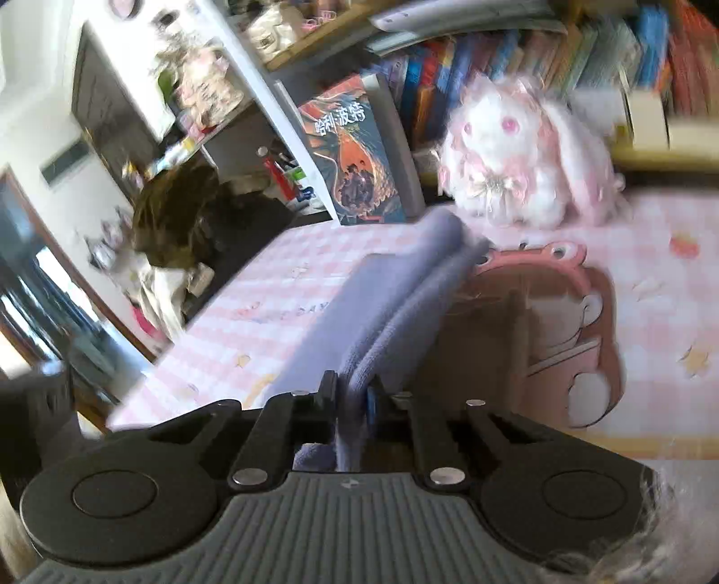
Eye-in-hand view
Out of point (x=329, y=112) and point (x=116, y=178), the one further from the camera is point (x=116, y=178).
Comparing point (x=509, y=114) and point (x=88, y=247), the more distant object is point (x=88, y=247).
The scene depth at point (x=499, y=448) is 62 mm.
Comparing point (x=456, y=39) and point (x=133, y=59), the more distant object is point (x=133, y=59).
The actual distance between point (x=329, y=112) and point (x=499, y=448) is close to 517 mm.
